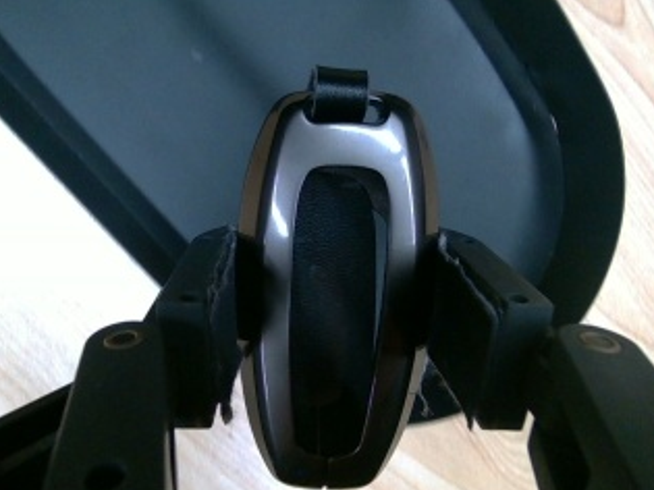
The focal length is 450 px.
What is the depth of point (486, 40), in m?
0.172
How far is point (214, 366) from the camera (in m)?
0.071
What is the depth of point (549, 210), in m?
0.186
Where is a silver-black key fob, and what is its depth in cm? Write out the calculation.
Position in the image: (327, 300)
Opposite edges: (239, 289), (430, 289)
Span in the image = 430 - 239 = 191 px
Real span ≈ 3.6 cm
Depth = focal length * real span / span in the image = 450 * 3.6 / 191 = 8.5 cm
